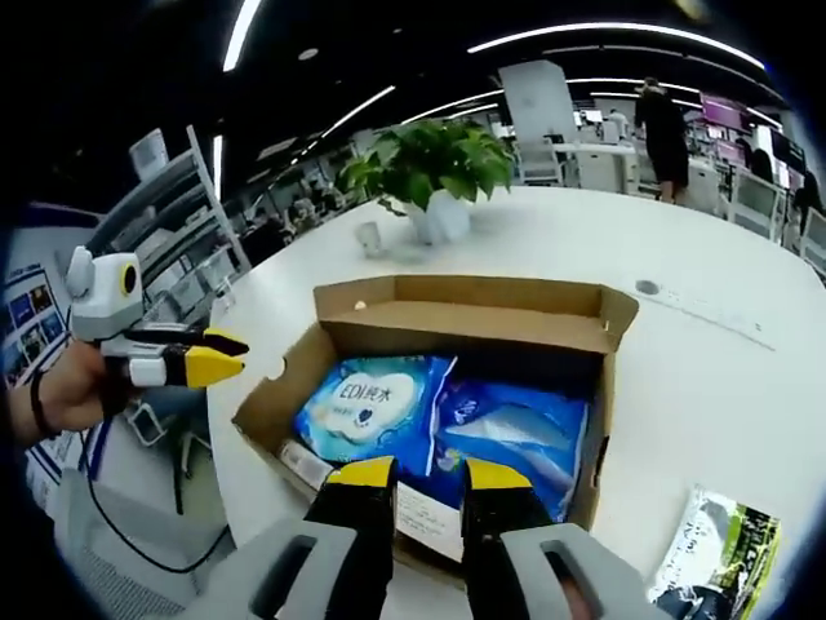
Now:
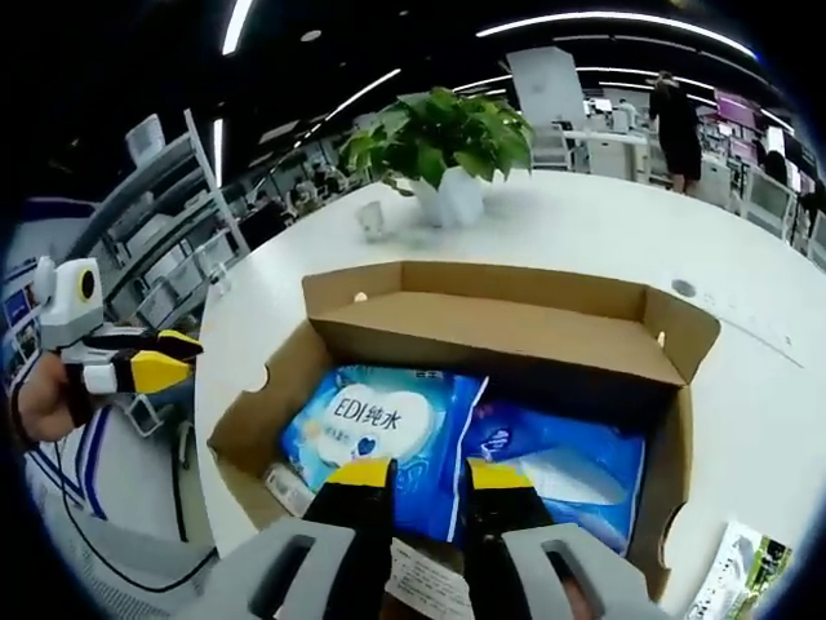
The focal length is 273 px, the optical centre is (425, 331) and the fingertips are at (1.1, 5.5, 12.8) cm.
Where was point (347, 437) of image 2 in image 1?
[350, 411]
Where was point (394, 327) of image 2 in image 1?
[390, 324]
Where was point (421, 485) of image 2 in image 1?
[407, 437]
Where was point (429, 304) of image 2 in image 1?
[417, 309]
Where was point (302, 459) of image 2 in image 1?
[312, 433]
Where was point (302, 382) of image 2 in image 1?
[312, 374]
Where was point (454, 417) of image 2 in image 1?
[431, 386]
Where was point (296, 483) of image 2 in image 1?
[306, 454]
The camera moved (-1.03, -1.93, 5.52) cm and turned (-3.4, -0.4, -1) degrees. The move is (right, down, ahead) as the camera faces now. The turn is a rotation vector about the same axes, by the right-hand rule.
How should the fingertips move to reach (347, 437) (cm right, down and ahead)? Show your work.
In image 1: (350, 411)
Lens distortion: small
With the camera's turn undone = (350, 411) rotated by (3.4, 0.4, 1) degrees = (352, 392)
Parallax in y = 392 - 437 = -45 px
Pixels from centre = 392 - 331 = 61 px
Depth = (focal length * move down - pixels from centre * move ahead) / parallax = (273 * (-1.93) - 61 * 5.52) / (-45) = (-526.89 - 336.72) / (-45) = -863.61 / (-45) = 19.2 cm
Right of the camera ~ -5.9 cm
Down from the camera ~ 8.1 cm
Offset = (right, down, depth) - fingertips = (-5.9, 8.1, 19.2) - (1.1, 5.5, 12.8) = (-7.0, 2.6, 6.4) cm
If I closed now, would that point be between the fingertips? no
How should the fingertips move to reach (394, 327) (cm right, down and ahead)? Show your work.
In image 1: (390, 324)
Lens distortion: small
With the camera's turn undone = (390, 324) rotated by (3.4, 0.4, 1) degrees = (392, 307)
Parallax in y = 307 - 327 = -20 px
Pixels from centre = 307 - 331 = -24 px
Depth = (focal length * move down - pixels from centre * move ahead) / parallax = (273 * (-1.93) - (-24) * 5.52) / (-20) = (-526.89 - (-132.48)) / (-20) = -394.41 / (-20) = 19.7 cm
Right of the camera = (x - centre x) * depth / focal length = (394 - 425) * 19.7 / 273 = -2.2 cm
Down from the camera = (y - centre y) * depth / focal length = (327 - 331) * 19.7 / 273 = -0.3 cm
Offset = (right, down, depth) - fingertips = (-2.2, -0.3, 19.7) - (1.1, 5.5, 12.8) = (-3.3, -5.8, 6.9) cm
If I closed now, would that point be between the fingertips? no
